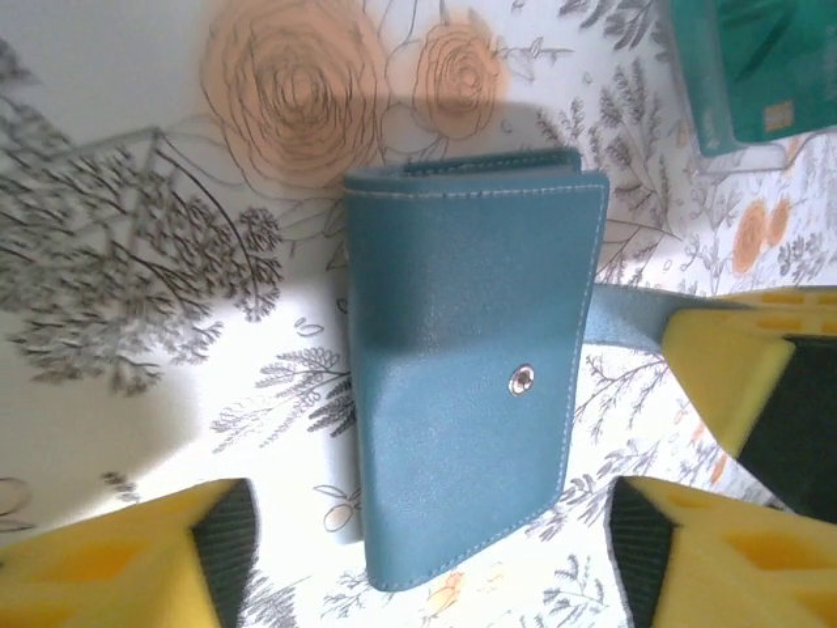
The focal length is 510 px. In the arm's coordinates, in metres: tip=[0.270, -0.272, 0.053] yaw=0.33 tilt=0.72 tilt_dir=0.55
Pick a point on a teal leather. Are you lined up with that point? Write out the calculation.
Teal leather: at (475, 251)
Where the gripper would land if lowered straight down: (350, 440)
Gap right in the picture ~ 0.027 m
Gap up in the picture ~ 0.041 m
Picture right, in the arm's axes = (cos(yaw), sin(yaw)) = (cos(0.33), sin(0.33)) = (0.946, 0.324)
Picture up, in the arm's axes = (-sin(yaw), cos(yaw)) = (-0.324, 0.946)
Move = gap right * picture right + gap up * picture up = 0.027 * (0.946, 0.324) + 0.041 * (-0.324, 0.946) = (0.012, 0.048) m
Goal = tip + move = (0.270, -0.272) + (0.012, 0.048) = (0.282, -0.224) m
Distance to move = sqrt(0.012**2 + 0.048**2) = 0.049 m
Lined up (within 0.02 m)? 0.049 >= 0.02, so no
